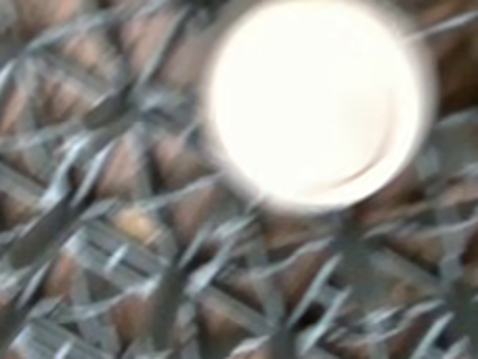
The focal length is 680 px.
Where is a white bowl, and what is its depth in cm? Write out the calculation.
Location: (317, 91)
Edges: (206, 70), (428, 126)
Span in the image = sqrt((428 - 206)^2 + (126 - 70)^2) = 229 px
True span ≈ 5.8 cm
Depth = focal length * true span / span in the image = 680 * 5.8 / 229 = 17.2 cm
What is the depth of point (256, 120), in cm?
17.6
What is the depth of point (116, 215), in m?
0.292
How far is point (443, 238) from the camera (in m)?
0.280
